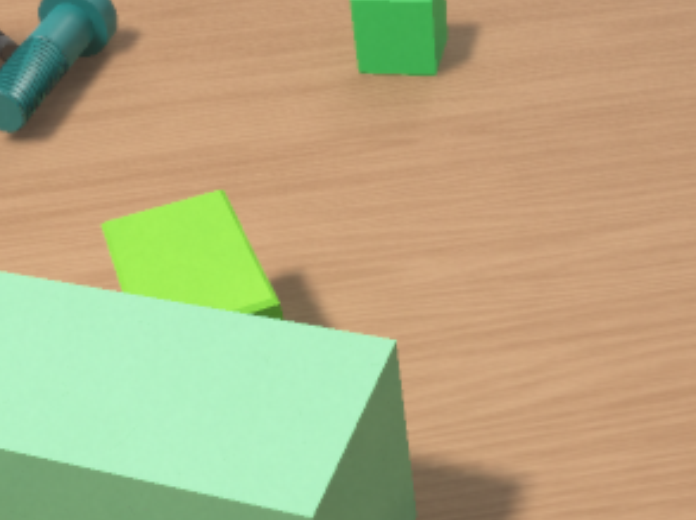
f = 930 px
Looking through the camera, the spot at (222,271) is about 26.2 cm away.
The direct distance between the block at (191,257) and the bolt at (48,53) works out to 19.2 cm.
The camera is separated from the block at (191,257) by 26.8 cm.
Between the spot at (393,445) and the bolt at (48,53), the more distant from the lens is the bolt at (48,53).
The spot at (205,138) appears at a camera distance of 39.8 cm.
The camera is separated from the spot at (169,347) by 20.6 cm.
